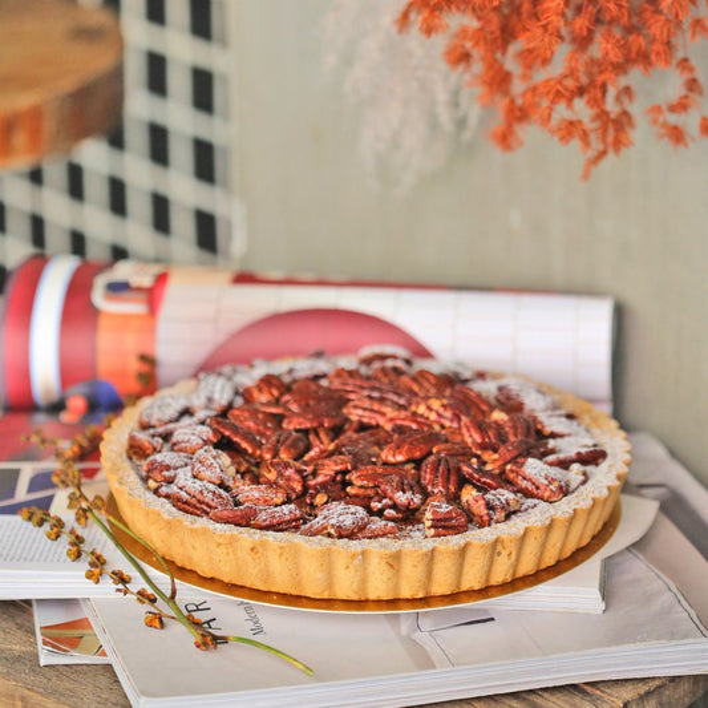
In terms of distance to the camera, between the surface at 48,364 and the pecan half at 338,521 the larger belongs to the surface at 48,364.
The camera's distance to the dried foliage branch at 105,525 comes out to 77 cm.
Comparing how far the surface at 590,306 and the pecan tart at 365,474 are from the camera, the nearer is the pecan tart at 365,474.
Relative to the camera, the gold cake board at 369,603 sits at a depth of 71 cm.
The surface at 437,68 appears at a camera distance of 91 cm.
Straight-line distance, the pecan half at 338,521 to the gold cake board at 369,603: 4 cm.
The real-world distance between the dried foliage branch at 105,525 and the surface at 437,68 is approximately 33 cm.
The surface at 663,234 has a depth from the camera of 89 cm.
